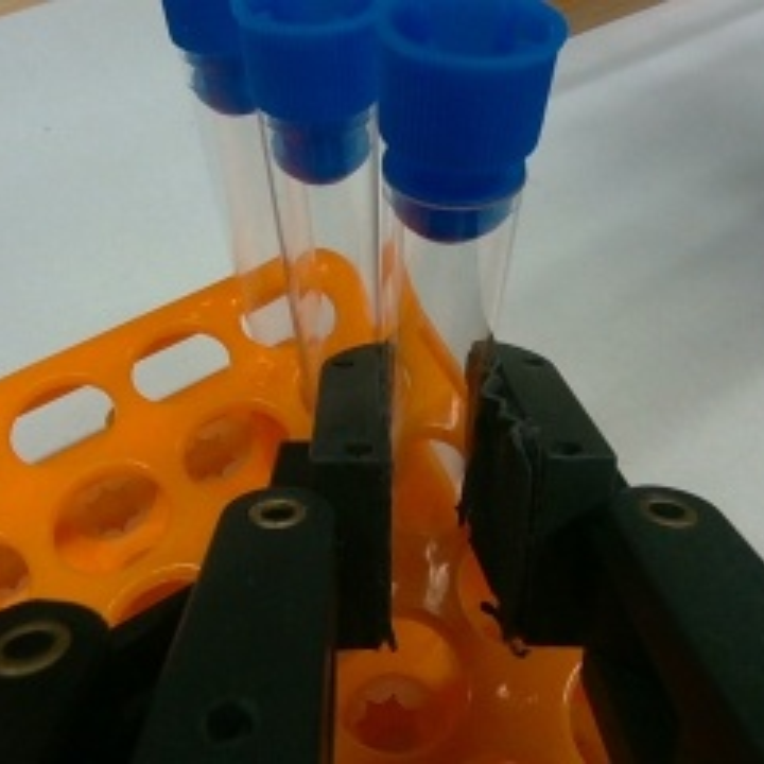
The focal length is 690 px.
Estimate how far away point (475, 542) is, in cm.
8.7
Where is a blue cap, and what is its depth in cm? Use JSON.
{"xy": [482, 90], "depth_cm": 4.8}
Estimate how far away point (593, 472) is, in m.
0.073
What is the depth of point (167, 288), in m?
0.210
